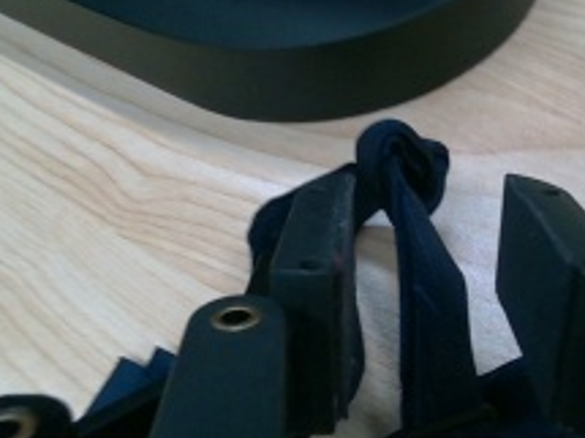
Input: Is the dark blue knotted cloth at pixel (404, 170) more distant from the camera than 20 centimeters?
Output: Nope
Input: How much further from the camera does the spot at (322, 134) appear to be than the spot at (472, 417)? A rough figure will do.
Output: 9 centimeters, approximately.
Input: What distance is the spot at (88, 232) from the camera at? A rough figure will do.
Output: Approximately 17 centimeters.
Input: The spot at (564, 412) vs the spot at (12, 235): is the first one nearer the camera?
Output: Yep
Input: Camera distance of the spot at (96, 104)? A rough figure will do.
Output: Roughly 20 centimeters.
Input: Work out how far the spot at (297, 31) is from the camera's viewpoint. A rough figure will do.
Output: I'd say 19 centimeters.
